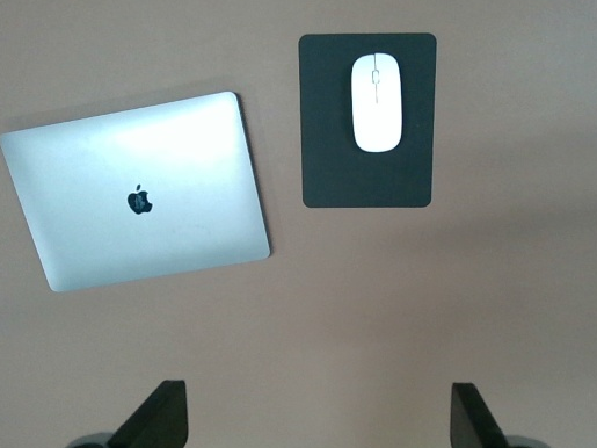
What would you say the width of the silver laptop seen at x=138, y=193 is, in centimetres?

About 21.2 cm.

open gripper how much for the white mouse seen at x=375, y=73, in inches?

About 2.2 in.

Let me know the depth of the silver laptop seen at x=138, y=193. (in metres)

About 0.573 m.

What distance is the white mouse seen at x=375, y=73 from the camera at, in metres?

About 0.522 m.

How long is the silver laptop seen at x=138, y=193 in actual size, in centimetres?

About 30.7 cm.

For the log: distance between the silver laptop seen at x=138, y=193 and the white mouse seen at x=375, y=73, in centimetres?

About 33.2 cm.

